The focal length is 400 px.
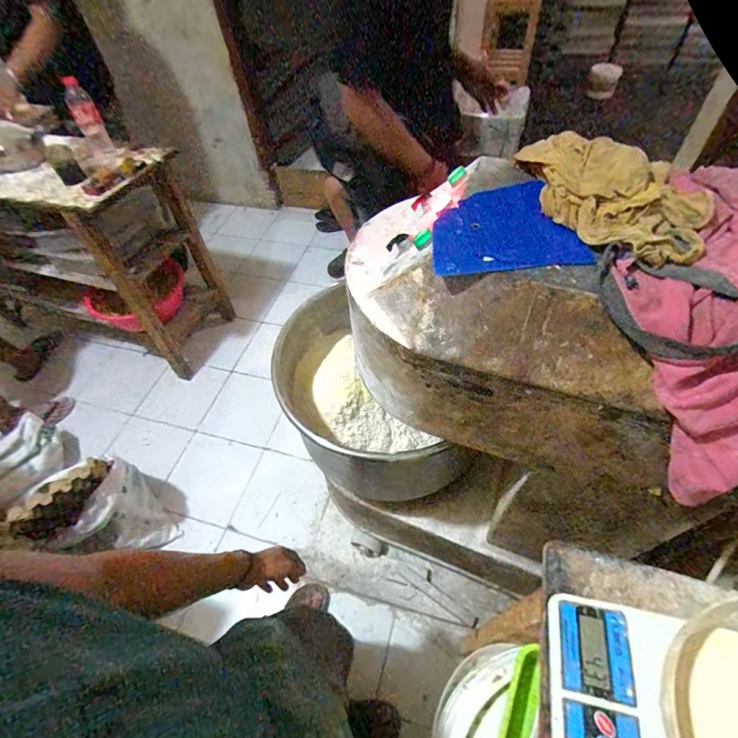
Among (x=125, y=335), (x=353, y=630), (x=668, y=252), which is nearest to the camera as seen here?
(x=668, y=252)

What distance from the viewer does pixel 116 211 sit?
4.367 ft

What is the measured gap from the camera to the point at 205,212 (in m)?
2.540

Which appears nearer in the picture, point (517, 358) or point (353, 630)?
point (517, 358)

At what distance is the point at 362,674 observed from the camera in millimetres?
1085

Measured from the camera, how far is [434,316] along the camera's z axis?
0.501 m

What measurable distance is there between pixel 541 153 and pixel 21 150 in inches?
68.54

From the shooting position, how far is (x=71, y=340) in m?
1.852

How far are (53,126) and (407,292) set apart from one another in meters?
1.895

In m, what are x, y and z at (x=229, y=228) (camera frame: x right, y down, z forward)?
(-0.872, -0.880, 2.529)

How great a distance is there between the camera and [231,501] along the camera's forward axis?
1448mm

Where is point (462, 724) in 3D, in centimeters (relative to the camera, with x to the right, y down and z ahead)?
(10.8, 41.3, 46.9)

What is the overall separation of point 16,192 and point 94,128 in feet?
1.091

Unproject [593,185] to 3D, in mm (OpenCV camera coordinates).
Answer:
(262, -215, 473)

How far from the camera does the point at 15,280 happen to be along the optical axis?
1665 mm

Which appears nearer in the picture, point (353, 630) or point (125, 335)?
point (353, 630)

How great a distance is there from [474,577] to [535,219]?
3.344ft

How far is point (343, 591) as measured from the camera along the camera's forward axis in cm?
119.2

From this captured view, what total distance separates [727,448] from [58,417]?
2205 millimetres

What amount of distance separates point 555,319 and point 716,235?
20.5 cm

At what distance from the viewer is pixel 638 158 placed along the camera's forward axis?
47.3 centimetres

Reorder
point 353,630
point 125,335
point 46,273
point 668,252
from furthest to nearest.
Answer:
point 125,335 → point 46,273 → point 353,630 → point 668,252

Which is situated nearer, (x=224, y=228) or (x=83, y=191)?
(x=83, y=191)
